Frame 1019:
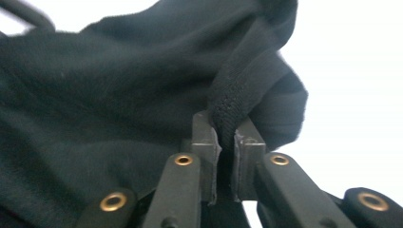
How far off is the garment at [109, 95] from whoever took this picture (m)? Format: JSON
{"value_m": 0.156}
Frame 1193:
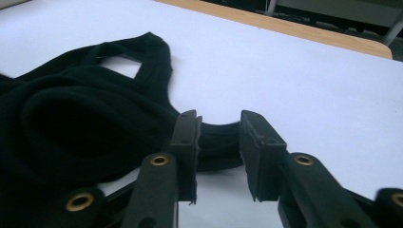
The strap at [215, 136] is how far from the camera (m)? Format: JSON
{"value_m": 0.177}
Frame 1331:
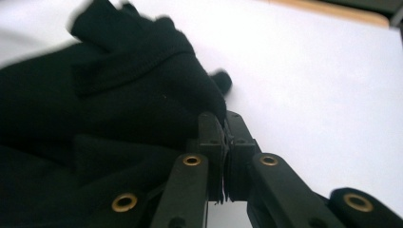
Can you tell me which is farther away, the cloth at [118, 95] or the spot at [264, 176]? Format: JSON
{"value": "cloth at [118, 95]"}
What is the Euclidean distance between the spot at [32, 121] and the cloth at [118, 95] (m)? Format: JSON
{"value_m": 0.072}
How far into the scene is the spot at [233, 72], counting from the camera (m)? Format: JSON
{"value_m": 0.240}
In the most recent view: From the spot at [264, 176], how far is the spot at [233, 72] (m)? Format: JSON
{"value_m": 0.191}
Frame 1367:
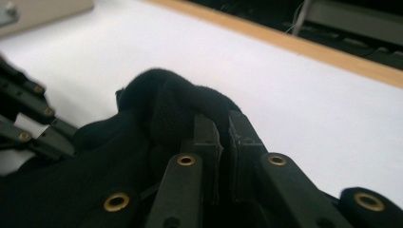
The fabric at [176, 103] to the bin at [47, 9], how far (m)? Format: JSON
{"value_m": 0.391}
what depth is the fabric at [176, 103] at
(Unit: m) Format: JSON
{"value_m": 0.111}
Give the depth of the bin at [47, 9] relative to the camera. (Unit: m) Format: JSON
{"value_m": 0.353}
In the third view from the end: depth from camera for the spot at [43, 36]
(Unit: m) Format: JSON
{"value_m": 0.292}
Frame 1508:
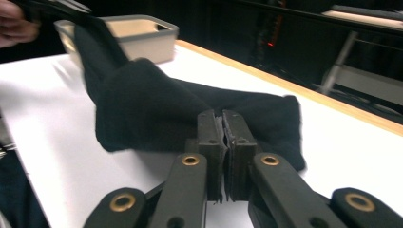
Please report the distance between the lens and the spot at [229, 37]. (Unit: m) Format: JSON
{"value_m": 1.681}
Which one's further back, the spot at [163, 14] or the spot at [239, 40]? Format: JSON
{"value": "spot at [239, 40]"}
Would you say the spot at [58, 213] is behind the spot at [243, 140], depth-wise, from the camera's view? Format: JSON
{"value": true}
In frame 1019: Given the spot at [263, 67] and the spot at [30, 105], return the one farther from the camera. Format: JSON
{"value": "spot at [30, 105]"}
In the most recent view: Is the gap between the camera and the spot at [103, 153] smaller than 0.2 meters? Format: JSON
{"value": false}
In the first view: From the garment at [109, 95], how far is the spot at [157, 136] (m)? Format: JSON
{"value_m": 0.047}
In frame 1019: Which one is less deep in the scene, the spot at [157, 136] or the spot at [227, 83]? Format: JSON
{"value": "spot at [227, 83]"}
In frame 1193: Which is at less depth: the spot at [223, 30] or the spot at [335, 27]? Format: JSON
{"value": "spot at [223, 30]"}
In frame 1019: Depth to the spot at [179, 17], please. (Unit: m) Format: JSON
{"value_m": 0.175}
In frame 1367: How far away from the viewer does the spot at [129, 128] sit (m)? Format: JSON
{"value_m": 0.144}
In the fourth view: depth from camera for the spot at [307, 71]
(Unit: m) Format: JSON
{"value_m": 0.309}
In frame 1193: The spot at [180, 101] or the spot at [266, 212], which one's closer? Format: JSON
{"value": "spot at [266, 212]"}
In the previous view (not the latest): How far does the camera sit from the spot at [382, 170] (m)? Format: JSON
{"value_m": 0.200}
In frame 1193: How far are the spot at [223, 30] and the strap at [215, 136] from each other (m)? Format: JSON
{"value_m": 0.208}
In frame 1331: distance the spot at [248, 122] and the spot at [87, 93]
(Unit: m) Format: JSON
{"value_m": 0.135}
